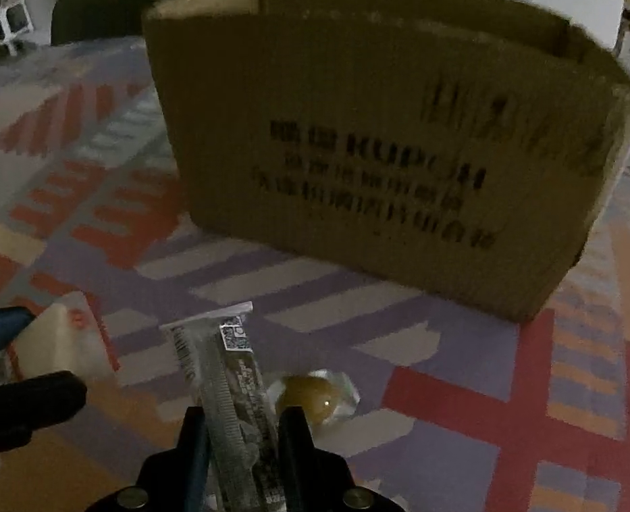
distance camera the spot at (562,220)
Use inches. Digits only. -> 6.6
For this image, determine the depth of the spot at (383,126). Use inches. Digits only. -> 6.8
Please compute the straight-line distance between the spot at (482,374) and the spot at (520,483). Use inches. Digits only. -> 2.5
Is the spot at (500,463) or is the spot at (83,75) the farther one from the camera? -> spot at (83,75)
